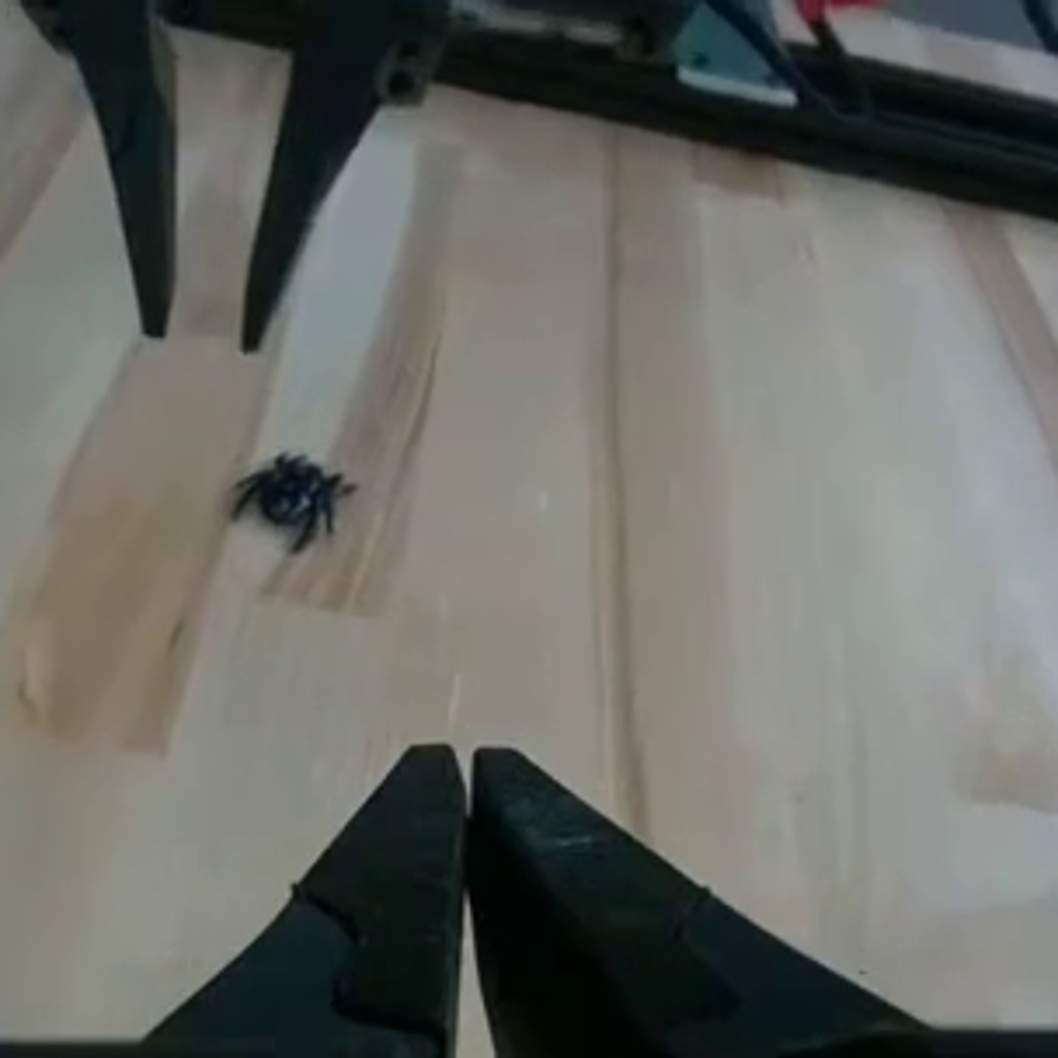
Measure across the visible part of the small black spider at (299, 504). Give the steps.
True size ≈ 2.6 cm
Edges: (246, 478), (336, 523)
Apparent size = √((336 − 246)² + (523 − 478)²) = 101 px
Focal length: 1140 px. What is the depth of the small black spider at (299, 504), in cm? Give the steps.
Depth = focal length × true size ÷ apparent size = 1140 × 2.6 ÷ 101 = 29.3 cm
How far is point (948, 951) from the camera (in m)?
0.235
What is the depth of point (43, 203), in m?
0.354
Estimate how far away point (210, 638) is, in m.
0.256
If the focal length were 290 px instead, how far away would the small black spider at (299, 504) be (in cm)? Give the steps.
Depth = focal length × true size ÷ apparent size = 290 × 2.6 ÷ 101 = 7.5 cm
